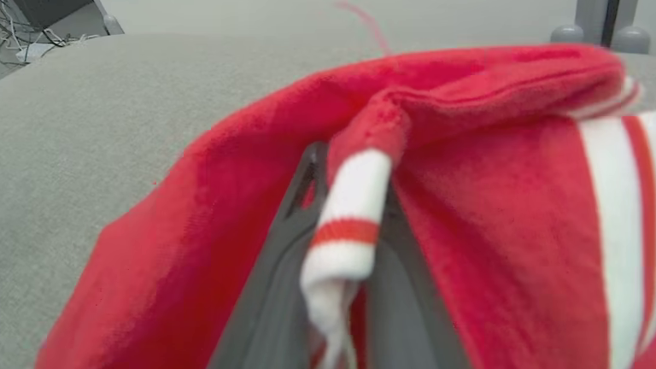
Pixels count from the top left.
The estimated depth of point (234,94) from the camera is 300 mm.
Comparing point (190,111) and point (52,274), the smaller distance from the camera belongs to point (52,274).
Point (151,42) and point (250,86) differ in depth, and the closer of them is point (250,86).
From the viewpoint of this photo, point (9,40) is 1882 mm away.
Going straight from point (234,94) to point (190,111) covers 33 mm.
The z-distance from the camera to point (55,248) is 221 mm.
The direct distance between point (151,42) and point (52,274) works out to 323 mm.
